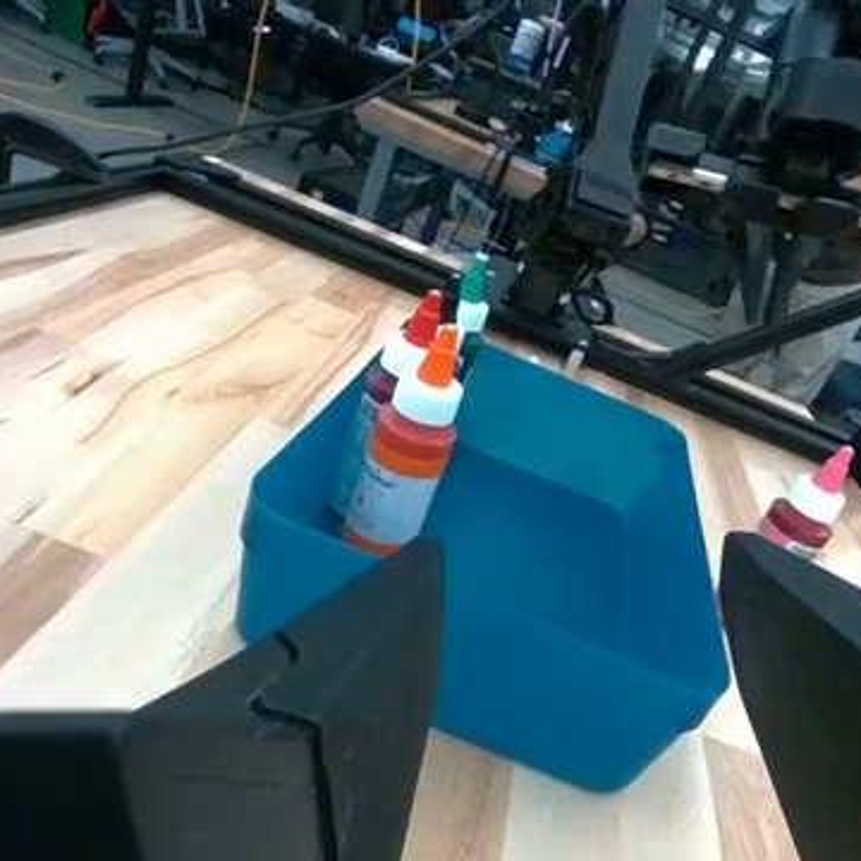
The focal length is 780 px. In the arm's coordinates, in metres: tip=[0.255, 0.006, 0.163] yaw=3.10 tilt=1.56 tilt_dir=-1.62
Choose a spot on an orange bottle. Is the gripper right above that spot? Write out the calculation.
Orange bottle: pixel (410, 446)
Going straight down, the gripper lands: below the image
Error right in the image ≈ -0.029 m
Error up in the image ≈ 0.206 m
Image right, in the arm's axes = (cos(yaw), sin(yaw)) = (cos(3.10), sin(3.10)) = (-0.999, 0.042)
Image up, in the arm's axes = (-sin(yaw), cos(yaw)) = (-0.042, -0.999)
Move = error right * image right + error up * image up = -0.029 * (-0.999, 0.042) + 0.206 * (-0.042, -0.999) = (0.020, -0.207) m
New position = tip + move = (0.255, 0.006) + (0.020, -0.207) = (0.275, -0.201) m
Distance to move = sqrt(0.020^2 + (-0.207)^2) = 0.208 m
Lined up (within 0.02 m)? 0.208 >= 0.02, so no
